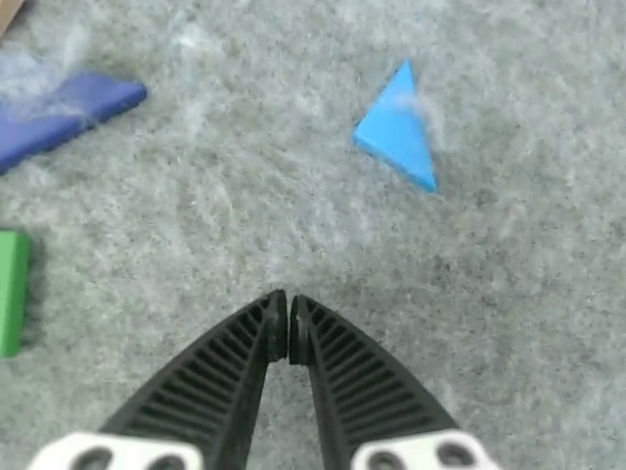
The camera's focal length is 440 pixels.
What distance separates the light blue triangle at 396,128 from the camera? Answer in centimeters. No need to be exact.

16 cm.

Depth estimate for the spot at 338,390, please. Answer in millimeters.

95 mm.

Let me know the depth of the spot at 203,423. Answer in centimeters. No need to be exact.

8 cm.

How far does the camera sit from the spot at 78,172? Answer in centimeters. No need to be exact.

14 cm.

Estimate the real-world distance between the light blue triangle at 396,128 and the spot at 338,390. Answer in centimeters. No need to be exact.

10 cm.

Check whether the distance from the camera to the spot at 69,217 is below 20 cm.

Yes.

